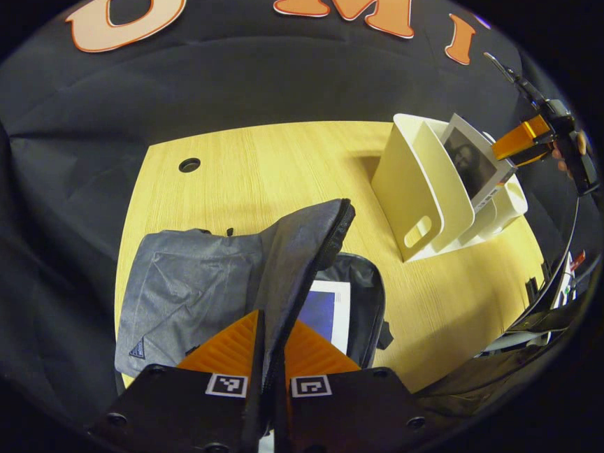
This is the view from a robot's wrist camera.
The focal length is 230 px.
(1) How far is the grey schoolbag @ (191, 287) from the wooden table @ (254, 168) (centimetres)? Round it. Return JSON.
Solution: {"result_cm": 34}
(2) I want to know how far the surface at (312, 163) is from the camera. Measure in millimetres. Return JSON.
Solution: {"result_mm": 529}
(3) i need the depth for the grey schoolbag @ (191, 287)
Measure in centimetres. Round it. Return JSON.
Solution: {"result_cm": 31}
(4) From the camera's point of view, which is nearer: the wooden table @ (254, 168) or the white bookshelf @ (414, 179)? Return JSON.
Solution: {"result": "white bookshelf"}
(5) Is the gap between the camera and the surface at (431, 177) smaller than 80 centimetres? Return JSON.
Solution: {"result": true}
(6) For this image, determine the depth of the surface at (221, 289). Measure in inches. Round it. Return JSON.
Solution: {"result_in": 12}
